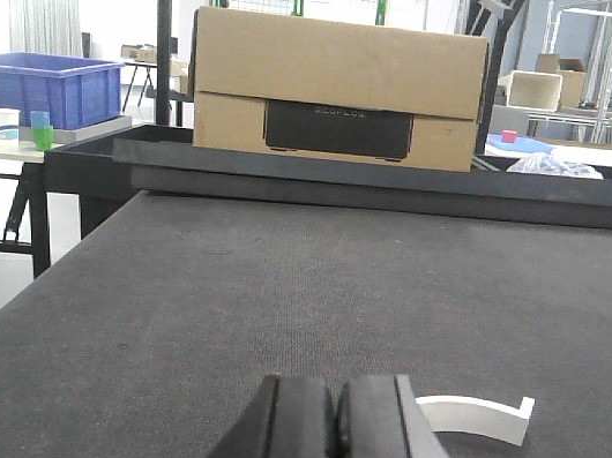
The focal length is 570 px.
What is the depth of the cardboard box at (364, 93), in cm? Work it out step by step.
True size ≈ 46.4 cm
Endpoints: (194, 76), (479, 105)
Size in pixels = √((479 − 194)² + (105 − 76)²) = 286 px
Depth = focal length × true size ÷ size in pixels = 570 × 46.4 ÷ 286 = 92.5 cm
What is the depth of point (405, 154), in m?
0.94
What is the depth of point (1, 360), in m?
0.42
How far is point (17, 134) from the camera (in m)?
1.33
